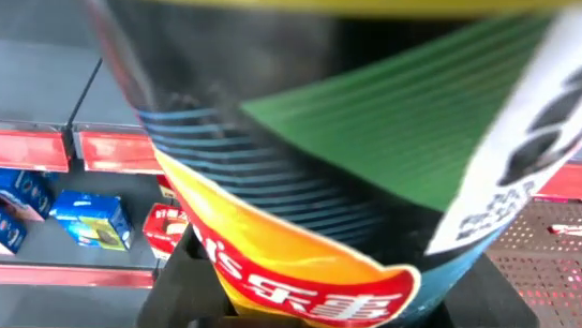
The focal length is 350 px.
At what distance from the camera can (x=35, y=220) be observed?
2.159 feet

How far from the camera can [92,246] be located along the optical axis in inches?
25.17

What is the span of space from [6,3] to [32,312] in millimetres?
743

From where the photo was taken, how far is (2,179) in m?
0.579

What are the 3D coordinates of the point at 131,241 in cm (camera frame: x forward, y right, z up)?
(65.0, -29.4, -14.4)

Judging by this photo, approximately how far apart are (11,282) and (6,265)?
0.128ft

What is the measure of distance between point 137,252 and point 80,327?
1.171 feet

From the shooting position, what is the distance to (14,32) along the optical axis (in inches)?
15.09

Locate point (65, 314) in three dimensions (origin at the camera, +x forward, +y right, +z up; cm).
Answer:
(83.5, -53.4, -35.8)

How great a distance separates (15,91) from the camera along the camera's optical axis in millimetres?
337

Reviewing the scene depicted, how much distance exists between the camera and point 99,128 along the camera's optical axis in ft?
1.034

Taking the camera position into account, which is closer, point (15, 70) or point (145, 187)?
point (15, 70)

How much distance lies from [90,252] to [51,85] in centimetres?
40.2

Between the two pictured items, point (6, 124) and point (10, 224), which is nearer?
point (6, 124)

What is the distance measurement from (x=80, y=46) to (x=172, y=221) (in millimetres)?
298

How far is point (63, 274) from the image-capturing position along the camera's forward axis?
632 millimetres

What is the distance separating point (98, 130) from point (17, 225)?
1.490 ft

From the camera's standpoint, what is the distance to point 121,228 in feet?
1.985

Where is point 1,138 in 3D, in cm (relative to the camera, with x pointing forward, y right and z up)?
(31.5, -25.9, 2.3)

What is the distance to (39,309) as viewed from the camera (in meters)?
0.838
